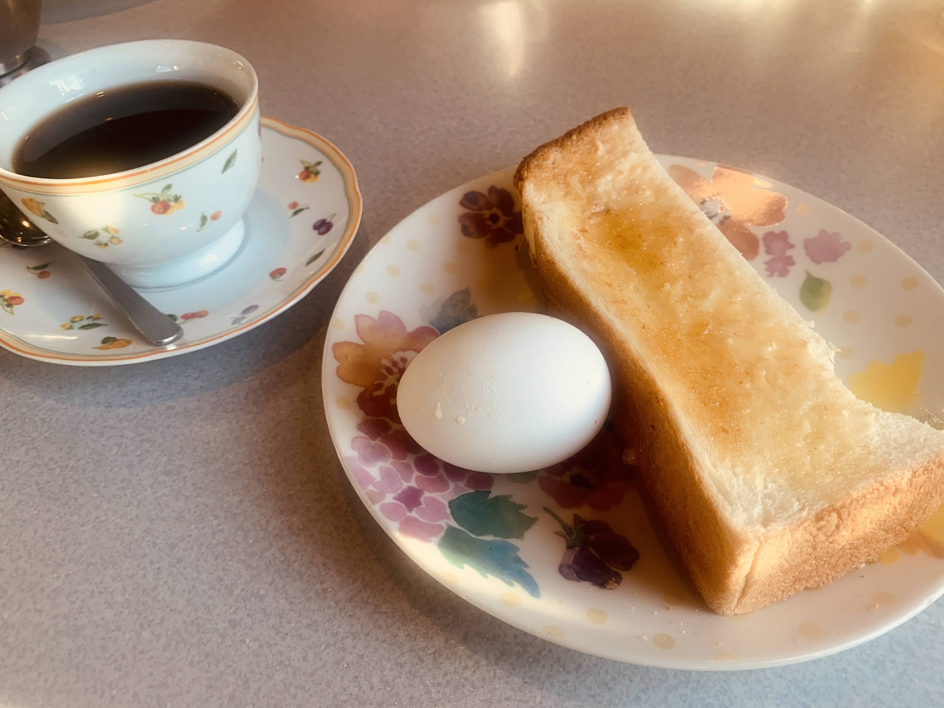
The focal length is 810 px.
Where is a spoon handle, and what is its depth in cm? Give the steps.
Position in the image: (134, 305)
Edge pixels: (76, 254), (176, 341)
Span in the image = √((176 - 76)² + (341 - 254)²) = 133 px
True span ≈ 4.1 cm
Distance from the camera = focal length · true span / span in the image = 810 · 4.1 / 133 = 25.0 cm
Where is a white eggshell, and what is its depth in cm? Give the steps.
Position in the image: (506, 394)
Edge pixels: (396, 405), (608, 380)
Span in the image = √((608 - 396)² + (405 - 380)²) = 213 px
True span ≈ 5.7 cm
Distance from the camera = focal length · true span / span in the image = 810 · 5.7 / 213 = 21.7 cm
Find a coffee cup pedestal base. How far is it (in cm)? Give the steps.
Position in the image: (185, 263)
Edge pixels: (128, 283), (245, 238)
Span in the image = √((245 - 128)² + (283 - 238)²) = 125 px
True span ≈ 4.2 cm
Distance from the camera = focal length · true span / span in the image = 810 · 4.2 / 125 = 27.2 cm
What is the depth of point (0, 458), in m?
0.24
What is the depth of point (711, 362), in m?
0.23
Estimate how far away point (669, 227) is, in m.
0.27
